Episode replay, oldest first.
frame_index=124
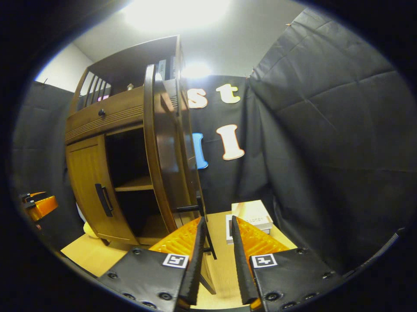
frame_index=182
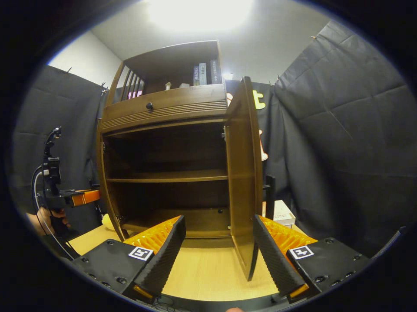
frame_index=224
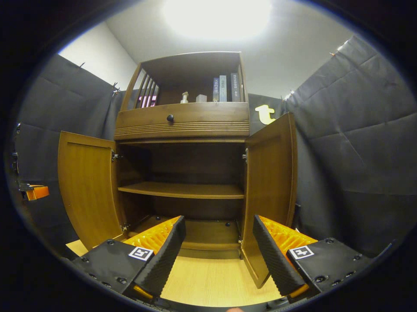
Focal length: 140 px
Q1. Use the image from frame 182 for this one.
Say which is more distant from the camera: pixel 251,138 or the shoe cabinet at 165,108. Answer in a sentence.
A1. The shoe cabinet at 165,108 is further away.

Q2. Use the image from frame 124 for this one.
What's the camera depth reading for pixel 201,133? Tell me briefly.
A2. 45.5 inches, roughly.

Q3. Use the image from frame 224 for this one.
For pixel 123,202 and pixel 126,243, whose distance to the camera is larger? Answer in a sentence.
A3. Pixel 123,202 is further.

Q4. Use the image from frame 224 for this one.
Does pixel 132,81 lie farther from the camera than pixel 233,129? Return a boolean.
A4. True

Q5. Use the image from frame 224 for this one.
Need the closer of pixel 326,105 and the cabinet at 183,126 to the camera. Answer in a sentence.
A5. The cabinet at 183,126 is closer.

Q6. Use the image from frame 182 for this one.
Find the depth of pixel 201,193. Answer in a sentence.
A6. Pixel 201,193 sits about 33.5 inches away.

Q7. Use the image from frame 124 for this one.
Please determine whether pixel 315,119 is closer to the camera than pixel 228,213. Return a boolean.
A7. True

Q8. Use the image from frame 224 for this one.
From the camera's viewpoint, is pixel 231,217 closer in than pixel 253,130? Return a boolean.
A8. True

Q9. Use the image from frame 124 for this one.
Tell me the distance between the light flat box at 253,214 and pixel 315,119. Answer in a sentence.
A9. The distance is about 22.8 inches.

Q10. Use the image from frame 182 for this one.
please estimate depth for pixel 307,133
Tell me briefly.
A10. 29.9 inches, roughly.

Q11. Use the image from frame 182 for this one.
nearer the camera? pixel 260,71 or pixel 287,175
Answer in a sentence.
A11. Pretty sure it's pixel 287,175.

